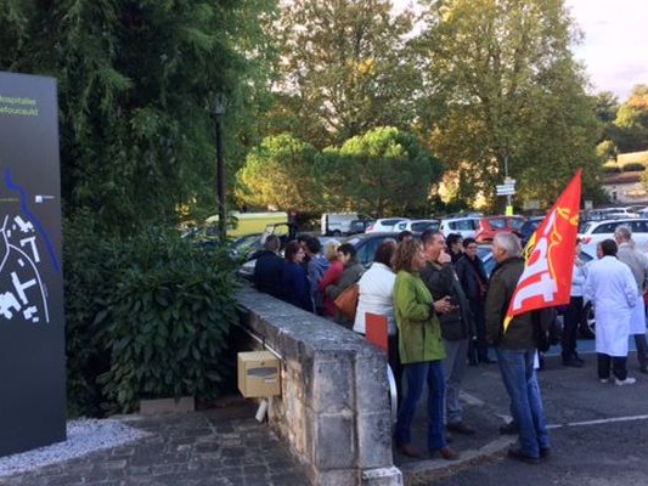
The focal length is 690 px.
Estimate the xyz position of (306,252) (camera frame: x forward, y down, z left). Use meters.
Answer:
(9.80, 0.13, 0.24)

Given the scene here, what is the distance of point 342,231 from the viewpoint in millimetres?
39260

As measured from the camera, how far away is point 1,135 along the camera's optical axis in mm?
4962

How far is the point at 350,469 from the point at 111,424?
2579 millimetres

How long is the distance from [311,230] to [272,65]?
33.0 m

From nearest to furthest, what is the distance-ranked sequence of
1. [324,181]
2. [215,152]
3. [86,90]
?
[86,90] → [215,152] → [324,181]

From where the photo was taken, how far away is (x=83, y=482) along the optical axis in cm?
467

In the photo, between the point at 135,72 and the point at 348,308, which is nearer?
the point at 348,308

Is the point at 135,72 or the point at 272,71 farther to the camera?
the point at 272,71

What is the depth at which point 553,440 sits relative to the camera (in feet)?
20.3

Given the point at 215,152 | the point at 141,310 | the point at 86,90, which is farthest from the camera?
the point at 215,152

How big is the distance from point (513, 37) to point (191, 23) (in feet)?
128

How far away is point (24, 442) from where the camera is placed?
5.17 m

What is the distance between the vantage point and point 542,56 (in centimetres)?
4430

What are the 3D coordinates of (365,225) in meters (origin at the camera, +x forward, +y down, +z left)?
(38.71, -0.99, -2.32)

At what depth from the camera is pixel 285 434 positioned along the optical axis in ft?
17.2

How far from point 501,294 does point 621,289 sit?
3.23 meters

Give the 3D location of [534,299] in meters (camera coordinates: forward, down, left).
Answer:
(5.44, 0.45, -1.66)

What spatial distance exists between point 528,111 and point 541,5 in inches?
260

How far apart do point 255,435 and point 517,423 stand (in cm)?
229

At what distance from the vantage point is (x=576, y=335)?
10.4 meters

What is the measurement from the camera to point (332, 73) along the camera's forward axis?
4447 cm

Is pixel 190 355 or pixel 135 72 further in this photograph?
pixel 135 72
